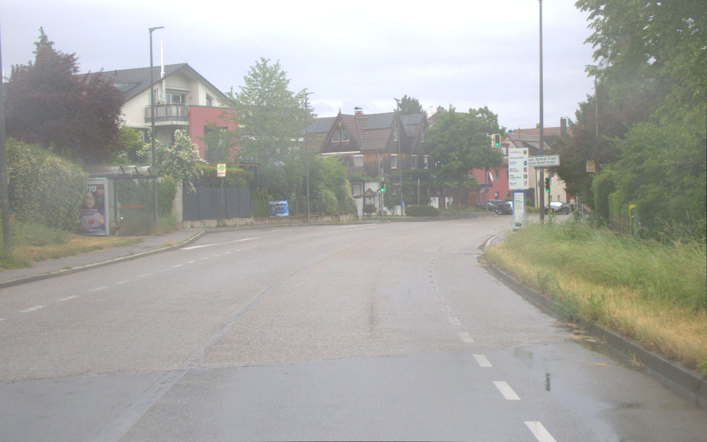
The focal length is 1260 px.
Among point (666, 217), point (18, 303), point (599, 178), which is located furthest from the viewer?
point (599, 178)

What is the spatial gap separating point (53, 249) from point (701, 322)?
20.4 m

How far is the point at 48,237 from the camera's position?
32.2 meters

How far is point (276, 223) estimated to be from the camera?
6851 cm

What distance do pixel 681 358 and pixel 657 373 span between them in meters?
0.51

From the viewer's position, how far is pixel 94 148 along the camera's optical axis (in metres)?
46.8

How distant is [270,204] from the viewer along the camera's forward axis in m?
74.7

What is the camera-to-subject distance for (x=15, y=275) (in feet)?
74.7

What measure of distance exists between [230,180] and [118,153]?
1973cm

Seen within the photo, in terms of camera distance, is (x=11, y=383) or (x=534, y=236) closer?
(x=11, y=383)

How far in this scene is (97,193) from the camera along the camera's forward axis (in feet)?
145

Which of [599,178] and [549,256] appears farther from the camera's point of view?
[599,178]

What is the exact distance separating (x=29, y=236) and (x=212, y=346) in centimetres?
1876

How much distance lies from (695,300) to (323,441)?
787cm

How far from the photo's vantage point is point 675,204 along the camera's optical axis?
34452 mm

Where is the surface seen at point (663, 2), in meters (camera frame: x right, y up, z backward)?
(6.21, 4.24, -25.09)

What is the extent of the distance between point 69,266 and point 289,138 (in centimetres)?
5439

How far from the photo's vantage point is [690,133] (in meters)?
34.3

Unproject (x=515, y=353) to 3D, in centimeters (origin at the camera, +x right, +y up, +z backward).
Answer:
(173, -143, -1324)

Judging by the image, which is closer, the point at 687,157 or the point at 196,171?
the point at 687,157

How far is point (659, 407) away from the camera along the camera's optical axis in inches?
383

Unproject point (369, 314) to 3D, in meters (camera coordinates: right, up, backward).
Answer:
(0.25, -1.33, -17.30)

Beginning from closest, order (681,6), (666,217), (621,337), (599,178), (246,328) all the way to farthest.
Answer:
(621,337)
(246,328)
(681,6)
(666,217)
(599,178)
